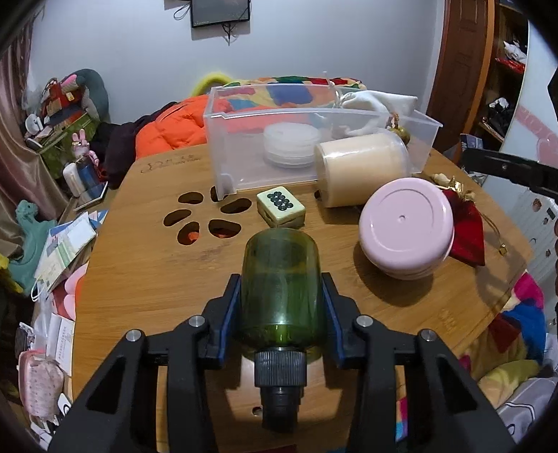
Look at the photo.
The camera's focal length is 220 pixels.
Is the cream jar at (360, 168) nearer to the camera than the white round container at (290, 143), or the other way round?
the cream jar
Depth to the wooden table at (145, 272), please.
~13.5 centimetres
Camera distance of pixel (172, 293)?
~12.5 centimetres
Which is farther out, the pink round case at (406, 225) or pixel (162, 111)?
pixel (162, 111)
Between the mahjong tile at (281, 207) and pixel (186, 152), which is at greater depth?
pixel (186, 152)
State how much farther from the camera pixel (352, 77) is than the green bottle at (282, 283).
~142.9 centimetres
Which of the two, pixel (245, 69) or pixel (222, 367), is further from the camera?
pixel (245, 69)
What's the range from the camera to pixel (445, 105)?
~147.8 centimetres
